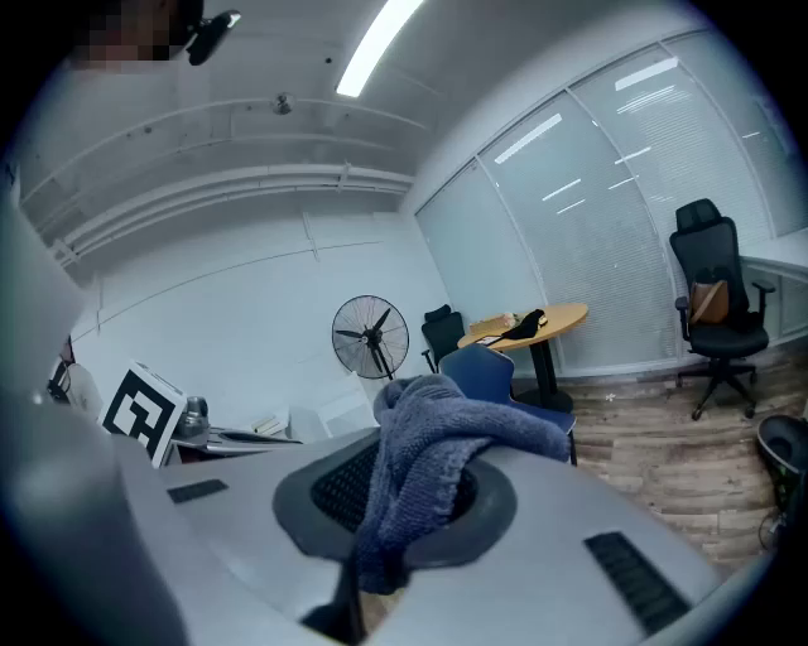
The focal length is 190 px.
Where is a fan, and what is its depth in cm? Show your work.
Position in the image: (369, 331)
Edge pixels: (370, 295), (370, 377)
Apparent span = 377 - 295 = 82 px
Physical span ~ 74.1 cm
Depth = focal length * physical span / apparent span = 190 * 74.1 / 82 = 171.7 cm
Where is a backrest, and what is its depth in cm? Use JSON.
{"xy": [481, 371], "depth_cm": 91.8}
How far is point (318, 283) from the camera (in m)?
1.794
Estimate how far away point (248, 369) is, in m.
1.347
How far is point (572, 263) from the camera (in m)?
1.199
